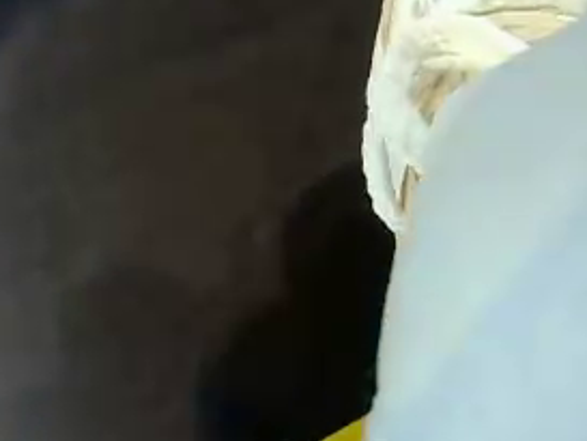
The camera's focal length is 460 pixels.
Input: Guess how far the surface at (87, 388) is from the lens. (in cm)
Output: Approximately 18.4 cm
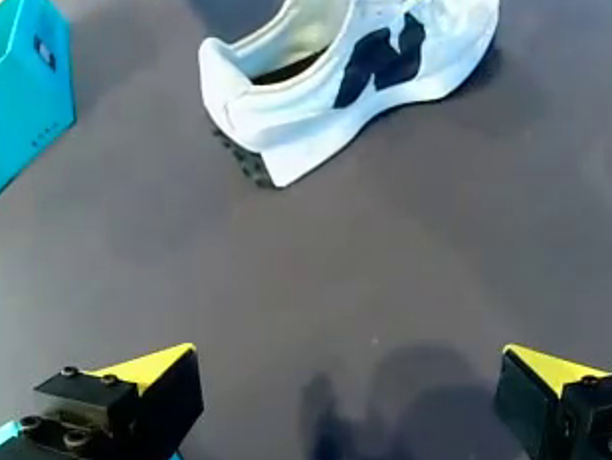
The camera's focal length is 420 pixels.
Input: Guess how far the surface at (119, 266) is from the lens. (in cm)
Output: Approximately 35.8 cm
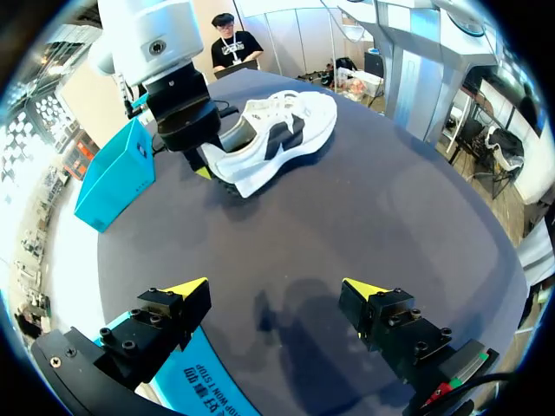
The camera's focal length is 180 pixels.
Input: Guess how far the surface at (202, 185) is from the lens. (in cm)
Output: Approximately 39.7 cm
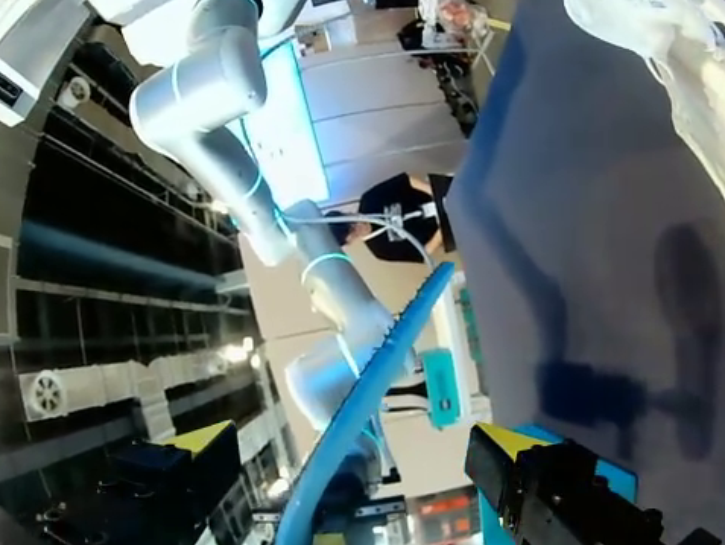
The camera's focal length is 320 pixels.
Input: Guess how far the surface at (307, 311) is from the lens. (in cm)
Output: Approximately 220.3 cm
